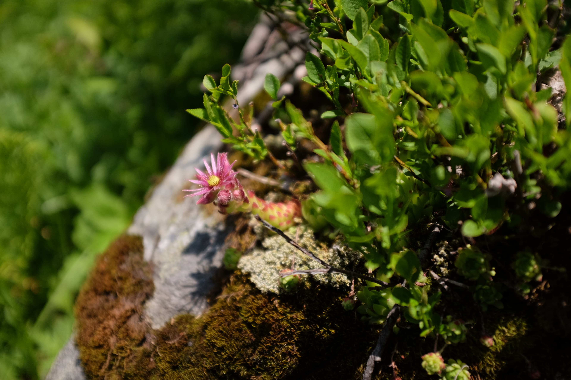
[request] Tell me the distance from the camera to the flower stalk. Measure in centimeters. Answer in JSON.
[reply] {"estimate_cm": 25.0}
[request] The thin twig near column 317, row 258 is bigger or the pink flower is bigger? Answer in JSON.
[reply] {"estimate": "thin twig"}
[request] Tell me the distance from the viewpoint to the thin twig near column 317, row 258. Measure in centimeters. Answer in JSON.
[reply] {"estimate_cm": 21.9}
